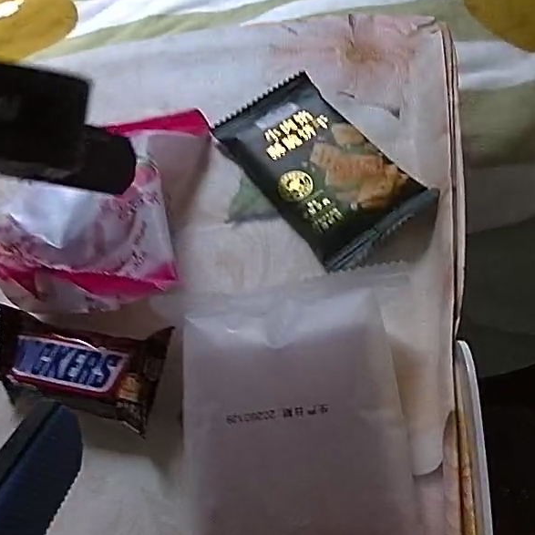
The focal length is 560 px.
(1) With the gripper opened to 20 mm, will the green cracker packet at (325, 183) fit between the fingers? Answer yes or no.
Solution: No.
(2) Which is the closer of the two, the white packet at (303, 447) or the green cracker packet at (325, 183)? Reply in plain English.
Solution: The closer one is the white packet.
